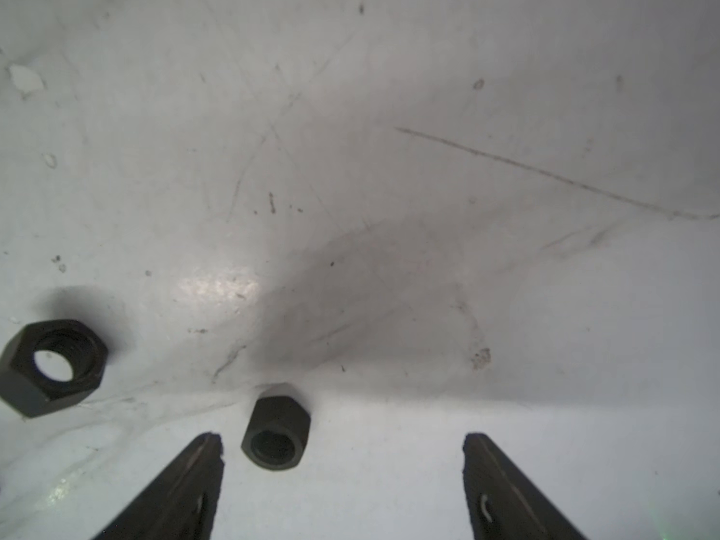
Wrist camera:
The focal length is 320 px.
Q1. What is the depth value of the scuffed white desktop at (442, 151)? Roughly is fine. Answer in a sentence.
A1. It's roughly 84mm from the lens.

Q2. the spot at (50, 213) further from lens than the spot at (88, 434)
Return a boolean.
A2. False

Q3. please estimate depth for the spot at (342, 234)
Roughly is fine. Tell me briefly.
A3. About 92mm from the camera.

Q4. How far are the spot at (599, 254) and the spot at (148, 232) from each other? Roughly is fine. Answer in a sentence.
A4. My estimate is 130mm.

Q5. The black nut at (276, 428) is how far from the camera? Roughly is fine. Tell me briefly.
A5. Approximately 104mm.

